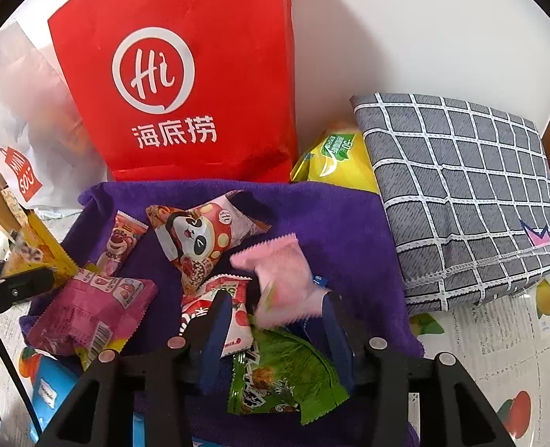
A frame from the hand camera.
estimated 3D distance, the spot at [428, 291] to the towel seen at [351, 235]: 3 inches
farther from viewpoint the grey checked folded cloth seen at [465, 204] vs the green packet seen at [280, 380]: The grey checked folded cloth
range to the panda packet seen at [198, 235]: 7 inches
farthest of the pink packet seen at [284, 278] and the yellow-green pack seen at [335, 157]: The yellow-green pack
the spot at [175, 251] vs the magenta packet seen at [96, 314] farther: The spot at [175, 251]
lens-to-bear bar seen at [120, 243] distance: 8 inches
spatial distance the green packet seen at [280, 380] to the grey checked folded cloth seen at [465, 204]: 9 inches
